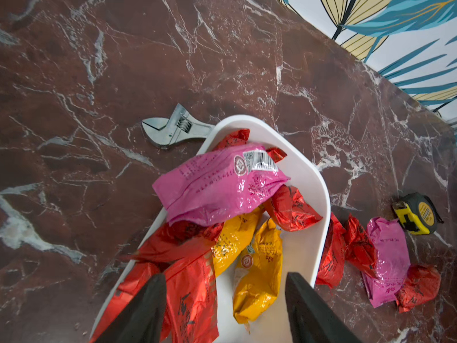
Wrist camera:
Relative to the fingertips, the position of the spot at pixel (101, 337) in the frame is lower.
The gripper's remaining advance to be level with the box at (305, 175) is 14.8 cm.
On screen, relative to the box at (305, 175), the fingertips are lower.
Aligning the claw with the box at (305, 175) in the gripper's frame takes 9.8 cm right and 2.3 cm down.
